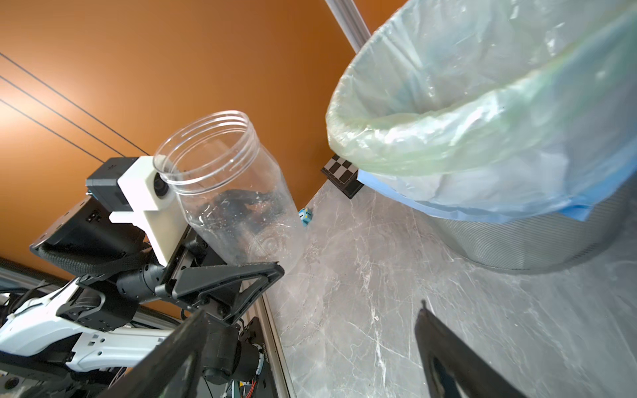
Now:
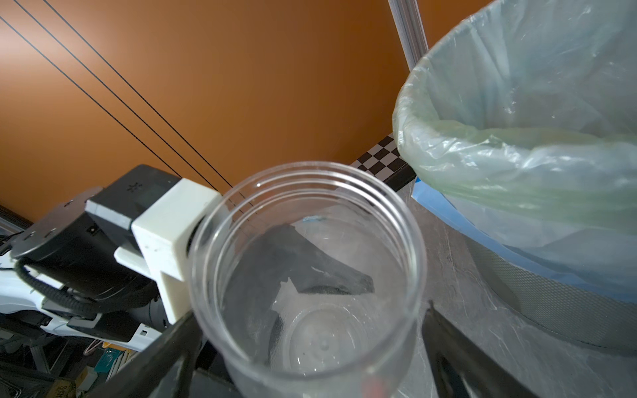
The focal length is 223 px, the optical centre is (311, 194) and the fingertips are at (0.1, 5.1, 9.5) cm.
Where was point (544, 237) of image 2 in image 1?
[431, 188]
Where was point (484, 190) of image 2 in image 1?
[379, 163]
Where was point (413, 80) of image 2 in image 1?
[340, 87]
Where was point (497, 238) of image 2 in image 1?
[410, 197]
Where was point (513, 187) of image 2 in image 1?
[392, 157]
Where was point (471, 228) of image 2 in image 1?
[395, 194]
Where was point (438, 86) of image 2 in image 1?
[365, 87]
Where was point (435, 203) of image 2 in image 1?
[372, 182]
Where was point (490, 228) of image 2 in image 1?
[404, 190]
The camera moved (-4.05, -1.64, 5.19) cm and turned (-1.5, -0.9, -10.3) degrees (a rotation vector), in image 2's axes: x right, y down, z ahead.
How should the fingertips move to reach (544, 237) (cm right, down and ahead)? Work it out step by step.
In image 1: (431, 188)
Lens distortion: small
Corrected for the turn = (431, 188) rotated by (1.5, 0.9, 10.3) degrees = (435, 204)
Shift in x = 435 - 544 = -109 px
Pixels from centre = 435 - 311 = 124 px
Depth = (focal length * move right - pixels from centre * move ahead) / shift = (223 * (-4.05) - 124 * 5.19) / (-109) = (-903.15 - 643.56) / (-109) = -1546.71 / (-109) = 14.2 cm
Right of the camera = (x - centre x) * depth / focal length = (544 - 311) * 14.2 / 223 = 14.8 cm
Down from the camera = (y - centre y) * depth / focal length = (237 - 194) * 14.2 / 223 = 2.7 cm
From the fingertips = (right, down, depth) - fingertips = (14.8, 2.7, 14.2) - (0.1, 5.1, 9.5) = (14.7, -2.4, 4.7) cm
Would closing now pinch that exact spot? no
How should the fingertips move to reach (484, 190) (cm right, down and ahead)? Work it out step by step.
In image 1: (379, 163)
Lens distortion: small
Corrected for the turn = (379, 163) rotated by (1.5, 0.9, 10.3) degrees = (388, 170)
Shift in x = 388 - 484 = -96 px
Pixels from centre = 388 - 311 = 77 px
Depth = (focal length * move right - pixels from centre * move ahead) / shift = (223 * (-4.05) - 77 * 5.19) / (-96) = (-903.15 - 399.63) / (-96) = -1302.78 / (-96) = 13.6 cm
Right of the camera = (x - centre x) * depth / focal length = (484 - 311) * 13.6 / 223 = 10.6 cm
Down from the camera = (y - centre y) * depth / focal length = (190 - 194) * 13.6 / 223 = -0.2 cm
From the fingertips = (right, down, depth) - fingertips = (10.6, -0.2, 13.6) - (0.1, 5.1, 9.5) = (10.5, -5.3, 4.1) cm
Would closing now pinch that exact spot? no
